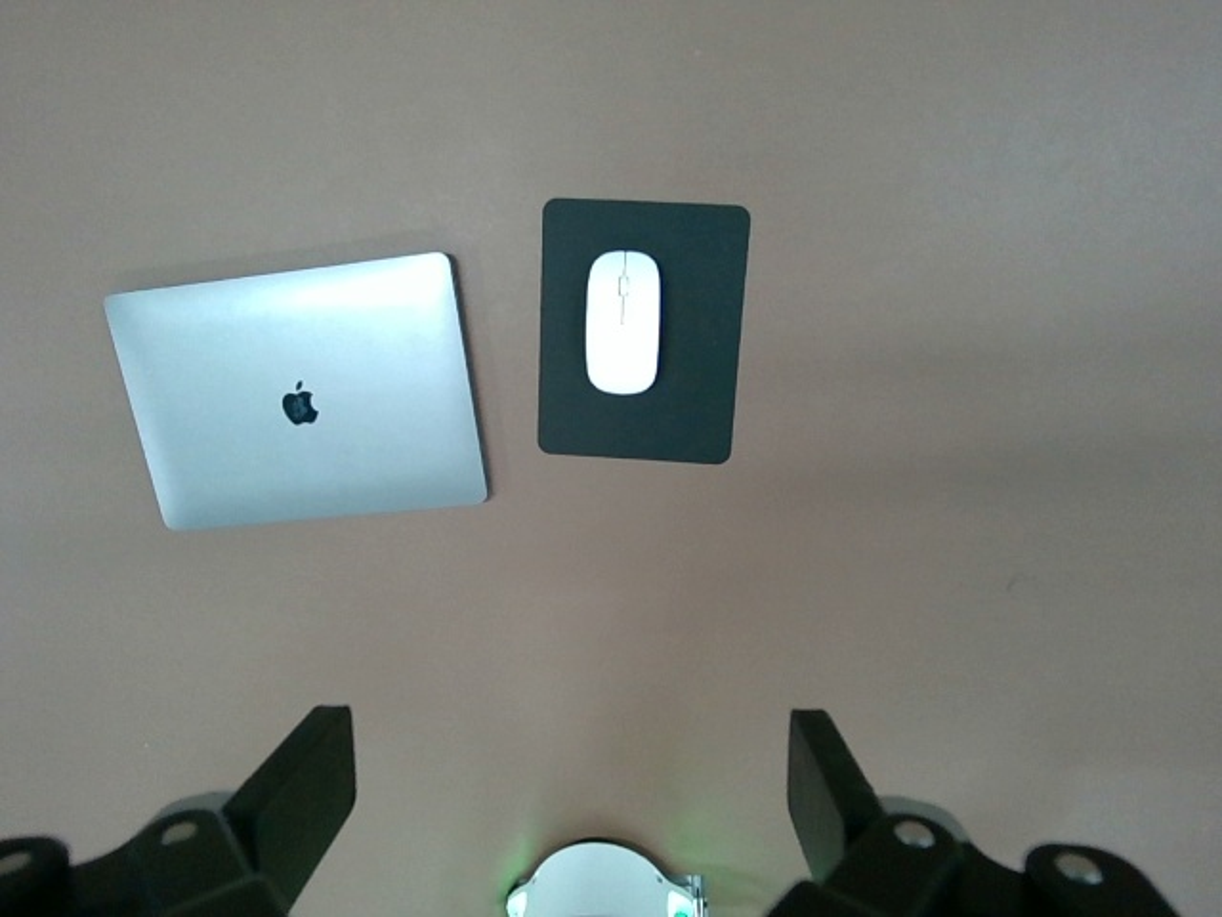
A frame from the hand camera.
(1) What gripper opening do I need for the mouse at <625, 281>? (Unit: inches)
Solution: Maybe 2.3 inches.
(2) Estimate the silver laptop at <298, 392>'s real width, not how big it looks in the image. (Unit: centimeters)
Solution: My estimate is 21.0 centimeters.
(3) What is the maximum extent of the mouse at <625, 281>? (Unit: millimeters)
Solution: Estimated 113 millimeters.
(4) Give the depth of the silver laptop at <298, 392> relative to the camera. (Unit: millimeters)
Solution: Close to 628 millimeters.
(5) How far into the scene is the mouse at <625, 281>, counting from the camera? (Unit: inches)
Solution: Its depth is about 22.9 inches.
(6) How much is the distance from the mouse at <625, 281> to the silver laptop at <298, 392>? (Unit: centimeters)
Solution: Around 29.3 centimeters.
